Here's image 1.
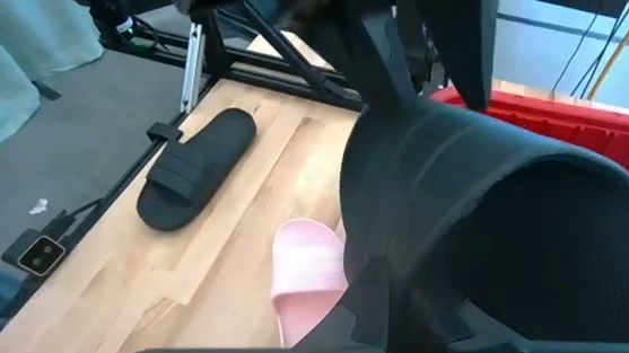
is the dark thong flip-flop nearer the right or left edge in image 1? Left
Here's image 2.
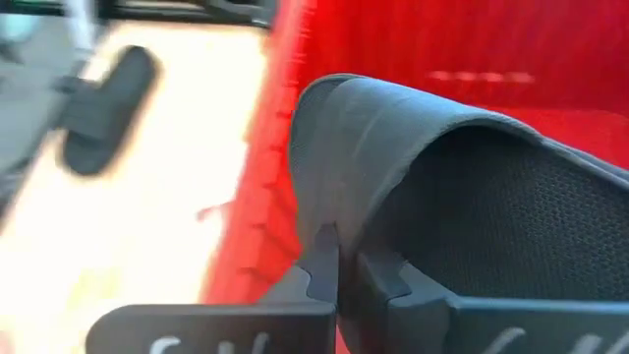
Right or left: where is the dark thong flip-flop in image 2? Left
